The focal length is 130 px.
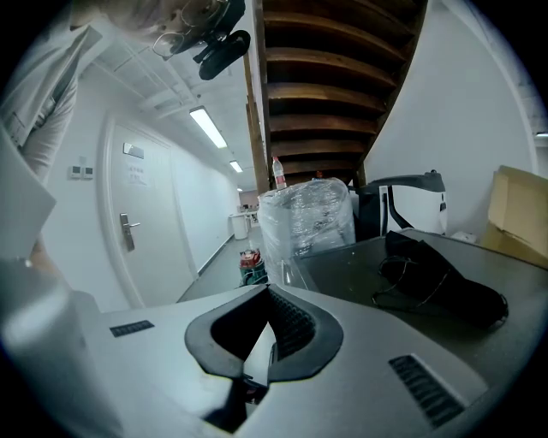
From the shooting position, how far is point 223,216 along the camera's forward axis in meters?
3.47

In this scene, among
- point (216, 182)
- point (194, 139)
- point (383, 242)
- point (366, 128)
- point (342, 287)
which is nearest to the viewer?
point (342, 287)

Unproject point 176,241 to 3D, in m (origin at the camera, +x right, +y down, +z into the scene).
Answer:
(-1.269, 0.299, 1.467)

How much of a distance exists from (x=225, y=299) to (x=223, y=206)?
3.79 metres

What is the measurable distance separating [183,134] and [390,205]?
9.538 feet

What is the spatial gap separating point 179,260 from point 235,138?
2.60m

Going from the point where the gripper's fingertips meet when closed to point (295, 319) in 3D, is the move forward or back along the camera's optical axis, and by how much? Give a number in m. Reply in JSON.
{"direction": "back", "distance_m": 0.037}

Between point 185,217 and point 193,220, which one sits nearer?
point 185,217

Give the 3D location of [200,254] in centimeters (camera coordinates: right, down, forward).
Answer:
(-123.9, 61.0, 201.6)

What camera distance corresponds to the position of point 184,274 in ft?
4.89

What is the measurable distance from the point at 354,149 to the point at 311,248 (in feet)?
4.56

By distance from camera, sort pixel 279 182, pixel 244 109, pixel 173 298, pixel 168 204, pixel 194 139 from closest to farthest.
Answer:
pixel 279 182
pixel 173 298
pixel 168 204
pixel 244 109
pixel 194 139

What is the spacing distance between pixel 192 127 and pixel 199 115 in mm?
834

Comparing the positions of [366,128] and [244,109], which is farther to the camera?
[244,109]

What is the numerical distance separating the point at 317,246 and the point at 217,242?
263.5 cm

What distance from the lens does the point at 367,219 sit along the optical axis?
948 mm

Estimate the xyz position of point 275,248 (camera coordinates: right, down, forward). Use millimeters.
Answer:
(14, 169, 728)

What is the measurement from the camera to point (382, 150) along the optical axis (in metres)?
1.08

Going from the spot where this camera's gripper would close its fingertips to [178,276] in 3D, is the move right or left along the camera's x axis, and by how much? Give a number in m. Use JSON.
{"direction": "left", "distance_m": 1.204}

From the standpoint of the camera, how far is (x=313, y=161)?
1467 millimetres

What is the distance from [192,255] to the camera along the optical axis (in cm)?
173.3

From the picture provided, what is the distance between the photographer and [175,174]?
156.9 centimetres

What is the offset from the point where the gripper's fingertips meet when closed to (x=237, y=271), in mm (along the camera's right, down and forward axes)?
(-549, 776, 1810)

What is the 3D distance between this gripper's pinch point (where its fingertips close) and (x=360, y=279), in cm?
21.2

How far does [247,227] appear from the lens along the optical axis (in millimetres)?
4218

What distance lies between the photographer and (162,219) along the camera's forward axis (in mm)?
1254

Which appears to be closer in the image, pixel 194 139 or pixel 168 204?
pixel 168 204
